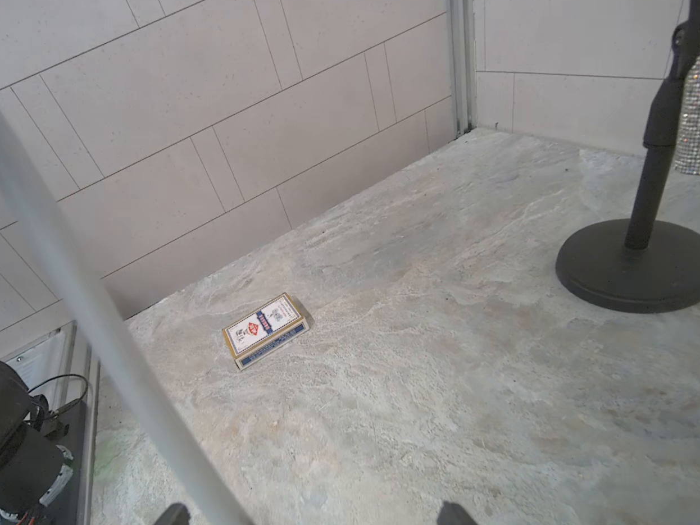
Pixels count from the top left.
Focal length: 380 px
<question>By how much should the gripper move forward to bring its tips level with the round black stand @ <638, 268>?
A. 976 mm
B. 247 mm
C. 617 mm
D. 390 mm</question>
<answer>B</answer>
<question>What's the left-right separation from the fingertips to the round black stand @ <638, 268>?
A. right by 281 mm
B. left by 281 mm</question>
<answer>A</answer>
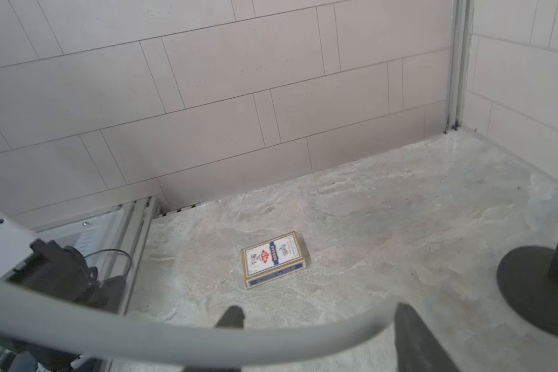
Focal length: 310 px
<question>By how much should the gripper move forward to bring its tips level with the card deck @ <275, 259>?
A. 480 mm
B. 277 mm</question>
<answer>B</answer>
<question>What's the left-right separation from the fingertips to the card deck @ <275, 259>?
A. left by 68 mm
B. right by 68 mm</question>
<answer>A</answer>
